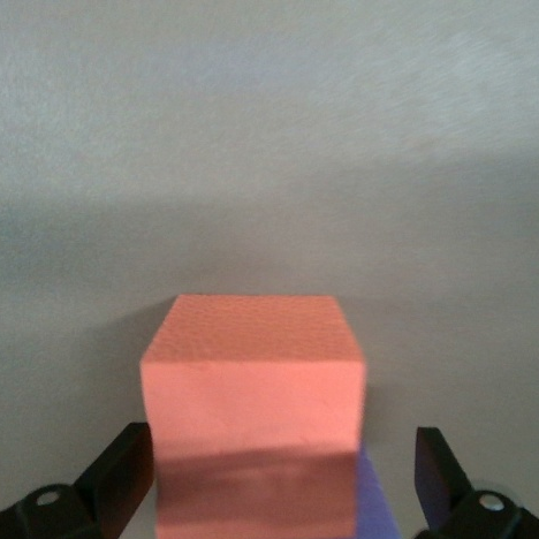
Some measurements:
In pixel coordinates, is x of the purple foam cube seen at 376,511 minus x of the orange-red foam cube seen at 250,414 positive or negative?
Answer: positive
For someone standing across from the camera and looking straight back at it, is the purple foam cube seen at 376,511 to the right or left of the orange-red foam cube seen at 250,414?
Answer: left
